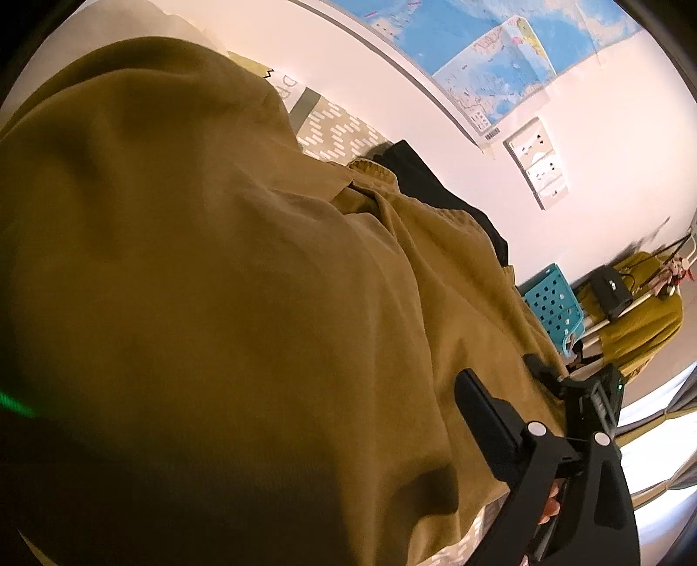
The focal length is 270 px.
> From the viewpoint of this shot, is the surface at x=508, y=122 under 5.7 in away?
No.
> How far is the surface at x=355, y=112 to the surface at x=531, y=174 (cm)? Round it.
About 39 cm apart.
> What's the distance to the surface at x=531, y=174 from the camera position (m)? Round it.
Close to 0.41 m.
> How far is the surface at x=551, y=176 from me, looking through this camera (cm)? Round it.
About 41 cm.
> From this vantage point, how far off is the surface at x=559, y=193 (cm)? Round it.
Its depth is about 45 cm.
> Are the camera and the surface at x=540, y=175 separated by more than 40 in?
No.
